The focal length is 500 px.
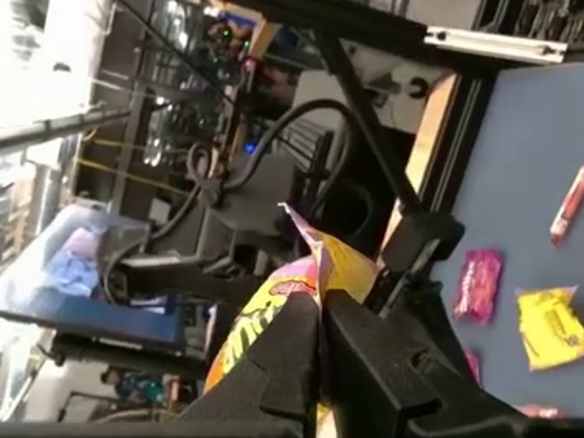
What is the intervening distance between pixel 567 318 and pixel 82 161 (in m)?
4.838

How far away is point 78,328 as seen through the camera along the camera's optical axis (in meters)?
1.023

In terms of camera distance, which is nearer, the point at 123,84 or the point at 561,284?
the point at 561,284

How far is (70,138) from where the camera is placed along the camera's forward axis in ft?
15.177

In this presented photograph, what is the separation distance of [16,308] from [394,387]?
112.3 centimetres

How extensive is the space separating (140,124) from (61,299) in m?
3.840

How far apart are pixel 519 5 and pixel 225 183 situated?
459 millimetres

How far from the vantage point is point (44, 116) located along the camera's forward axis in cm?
456.6

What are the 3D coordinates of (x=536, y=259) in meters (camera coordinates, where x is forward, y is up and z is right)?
(0.478, -0.038, 0.232)

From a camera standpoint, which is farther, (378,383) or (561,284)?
(561,284)

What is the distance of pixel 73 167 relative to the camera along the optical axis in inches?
184.10

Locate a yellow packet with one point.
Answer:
(278,299)

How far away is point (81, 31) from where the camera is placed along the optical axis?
4.571 metres

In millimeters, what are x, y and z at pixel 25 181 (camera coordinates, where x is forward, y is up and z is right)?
(4552, 341, -2445)

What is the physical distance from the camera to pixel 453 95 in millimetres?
682

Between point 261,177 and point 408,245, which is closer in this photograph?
point 408,245

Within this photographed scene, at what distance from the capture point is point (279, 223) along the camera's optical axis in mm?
366

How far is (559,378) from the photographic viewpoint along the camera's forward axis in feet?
1.368
